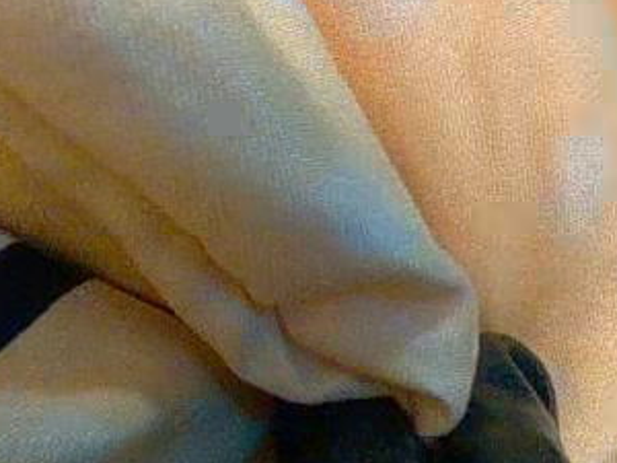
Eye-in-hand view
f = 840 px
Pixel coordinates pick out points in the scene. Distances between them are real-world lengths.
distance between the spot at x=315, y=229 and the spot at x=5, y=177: 2.9 cm
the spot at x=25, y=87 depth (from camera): 6.3 cm
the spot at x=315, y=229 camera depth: 6.5 cm
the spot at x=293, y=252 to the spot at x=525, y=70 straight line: 3.6 cm
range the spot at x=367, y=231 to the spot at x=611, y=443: 6.1 cm
